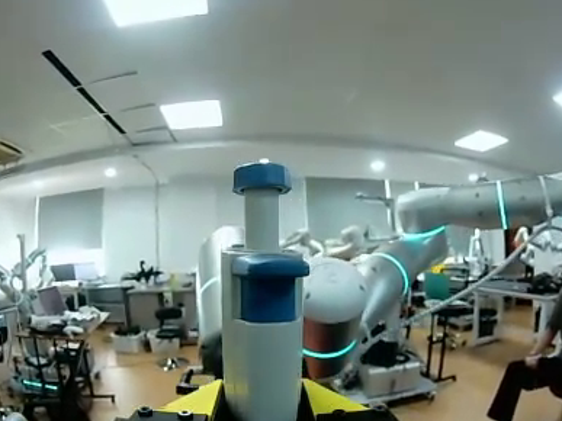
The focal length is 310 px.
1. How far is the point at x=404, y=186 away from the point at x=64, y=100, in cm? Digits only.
575.7
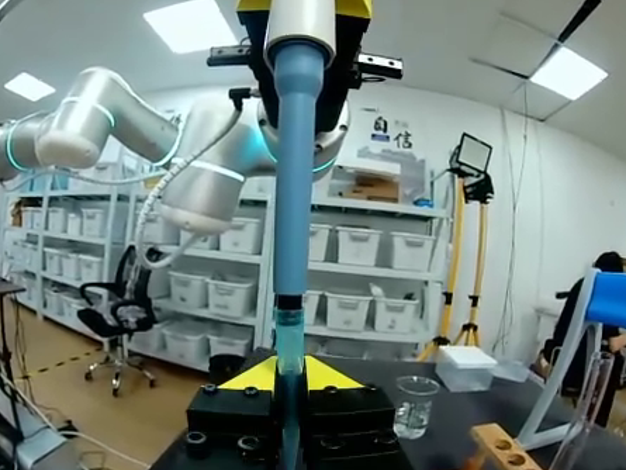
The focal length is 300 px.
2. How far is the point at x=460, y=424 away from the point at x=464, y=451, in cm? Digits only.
8.1
